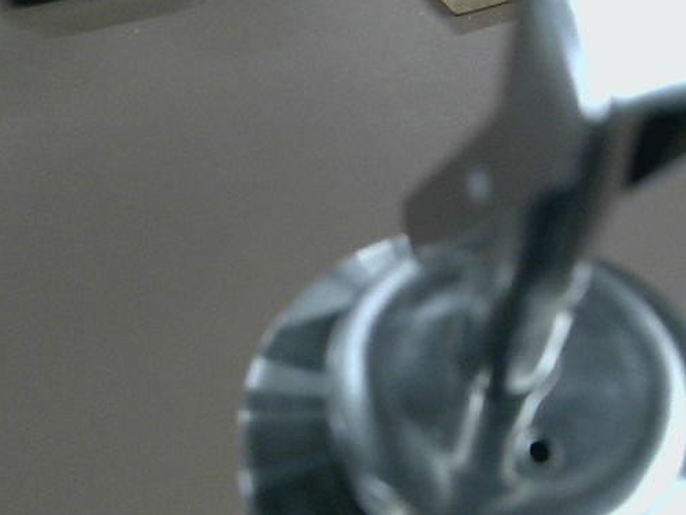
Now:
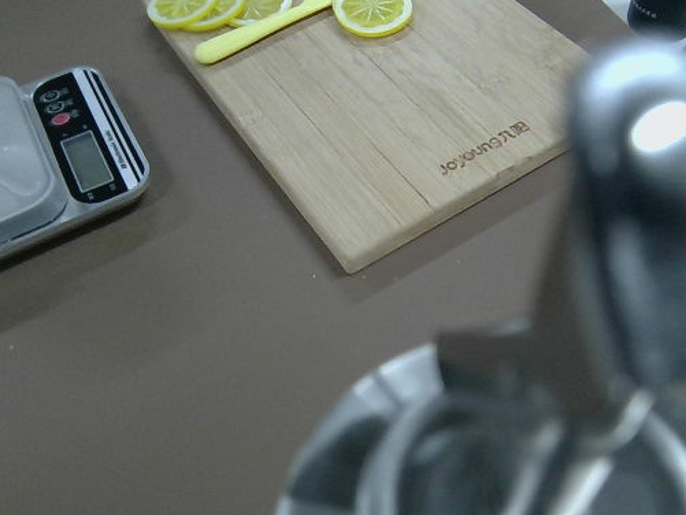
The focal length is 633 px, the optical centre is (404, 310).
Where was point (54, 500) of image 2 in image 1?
[165, 130]
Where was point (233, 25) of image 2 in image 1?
out of view
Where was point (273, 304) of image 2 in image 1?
[382, 27]
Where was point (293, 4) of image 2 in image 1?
out of view
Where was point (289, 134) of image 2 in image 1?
out of view
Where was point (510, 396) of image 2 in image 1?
moved
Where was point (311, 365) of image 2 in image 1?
[414, 68]
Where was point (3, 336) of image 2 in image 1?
[129, 24]
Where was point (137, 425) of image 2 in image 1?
[248, 90]
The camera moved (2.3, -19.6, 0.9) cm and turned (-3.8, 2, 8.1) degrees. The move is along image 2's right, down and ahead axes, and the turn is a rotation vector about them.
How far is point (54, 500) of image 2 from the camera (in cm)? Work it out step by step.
Same point in image 1: (165, 130)
Lens distortion: small
Without the rotation = (165, 130) rotated by (3.8, -2, -8.1) degrees = (107, 119)
Disparity in y = 119 - 500 = -381 px
Pixels from centre = 119 - 310 = -191 px
Depth = (focal length · move down - pixels from centre · move ahead) / disparity = (633 · (-19.6) - (-191) · 0.9) / (-381) = (-12406.8 - (-171.9)) / (-381) = -12234.9 / (-381) = 32.1 cm
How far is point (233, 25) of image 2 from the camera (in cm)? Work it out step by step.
Same point in image 1: out of view, so can't triangulate
Estimated depth ≈ 48.8 cm
